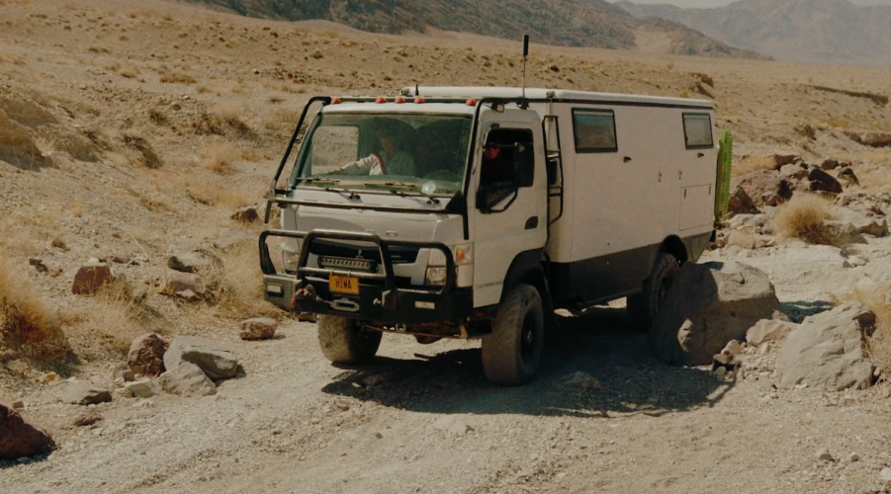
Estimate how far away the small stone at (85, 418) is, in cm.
819.5
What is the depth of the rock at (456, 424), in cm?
807.0
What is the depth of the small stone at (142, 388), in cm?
896.1
